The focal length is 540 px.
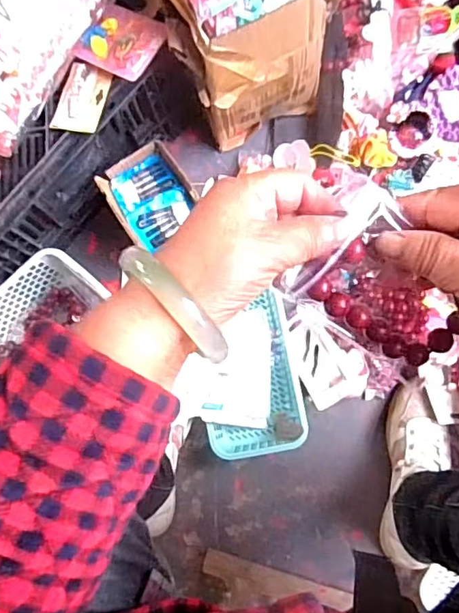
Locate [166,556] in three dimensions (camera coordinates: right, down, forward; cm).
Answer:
(-8.8, 34.6, 73.3)

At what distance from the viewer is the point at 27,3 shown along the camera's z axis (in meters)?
0.594

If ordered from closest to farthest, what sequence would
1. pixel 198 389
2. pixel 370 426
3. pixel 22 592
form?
pixel 22 592
pixel 198 389
pixel 370 426

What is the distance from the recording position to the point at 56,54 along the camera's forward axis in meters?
0.610

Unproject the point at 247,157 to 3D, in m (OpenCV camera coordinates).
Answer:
(0.026, -0.218, 0.817)

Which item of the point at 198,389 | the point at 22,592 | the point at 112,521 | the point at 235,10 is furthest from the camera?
the point at 198,389

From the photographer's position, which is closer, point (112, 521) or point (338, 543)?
point (112, 521)

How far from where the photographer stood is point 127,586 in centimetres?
37.8

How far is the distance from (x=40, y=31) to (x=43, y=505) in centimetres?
53.5

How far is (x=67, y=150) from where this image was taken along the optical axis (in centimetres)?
65.1

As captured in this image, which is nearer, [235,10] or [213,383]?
[235,10]

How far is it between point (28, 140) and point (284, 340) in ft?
1.335

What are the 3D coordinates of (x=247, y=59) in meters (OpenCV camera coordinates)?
(0.019, -0.270, 0.612)

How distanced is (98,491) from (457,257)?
20.4 centimetres

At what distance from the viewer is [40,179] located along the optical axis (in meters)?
0.648

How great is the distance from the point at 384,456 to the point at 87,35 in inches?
25.67

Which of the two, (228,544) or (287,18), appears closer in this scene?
(287,18)

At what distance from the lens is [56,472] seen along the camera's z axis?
9.64 inches

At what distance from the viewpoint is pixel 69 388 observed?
0.244 metres

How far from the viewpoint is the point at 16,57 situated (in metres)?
0.590

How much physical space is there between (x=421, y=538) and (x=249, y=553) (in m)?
0.248

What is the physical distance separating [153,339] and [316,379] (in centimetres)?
50.2

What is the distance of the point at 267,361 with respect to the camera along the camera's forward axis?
751 millimetres
